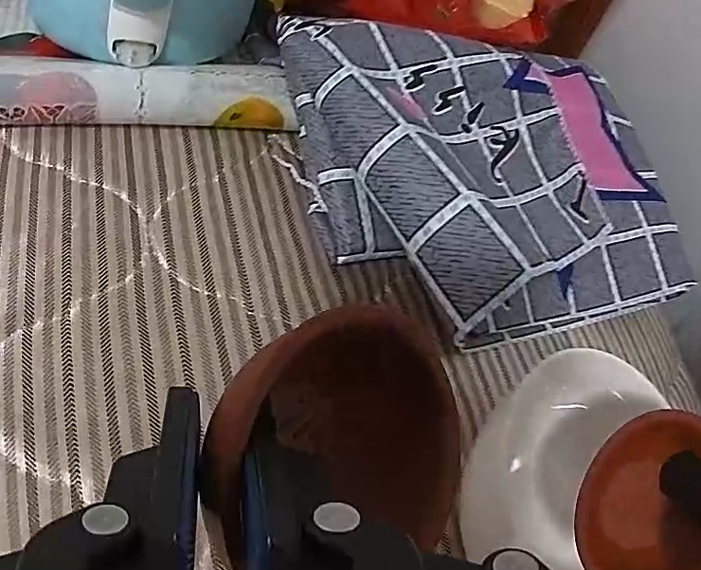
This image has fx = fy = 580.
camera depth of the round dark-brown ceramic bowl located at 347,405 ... 13.9 cm.
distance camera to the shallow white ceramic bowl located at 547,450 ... 23.6 cm.
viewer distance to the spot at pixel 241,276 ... 26.3 cm.
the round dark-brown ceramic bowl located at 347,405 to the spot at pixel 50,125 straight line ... 22.9 cm.
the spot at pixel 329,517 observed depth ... 7.9 cm.
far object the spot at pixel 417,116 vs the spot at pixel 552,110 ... The spot at pixel 552,110.
